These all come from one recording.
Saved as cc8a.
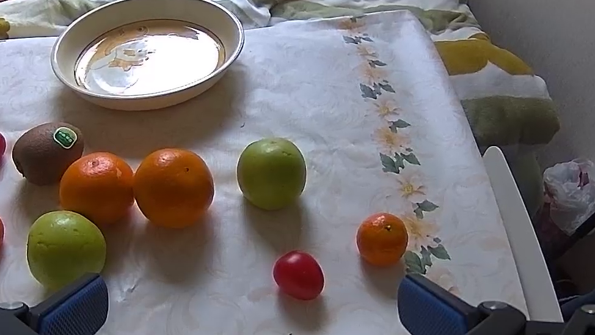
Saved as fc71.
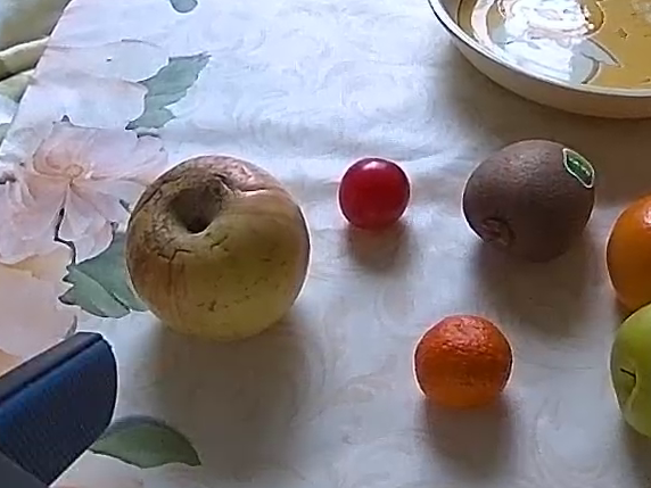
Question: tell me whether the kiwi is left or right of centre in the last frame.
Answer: right

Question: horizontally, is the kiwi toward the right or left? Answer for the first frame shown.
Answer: left

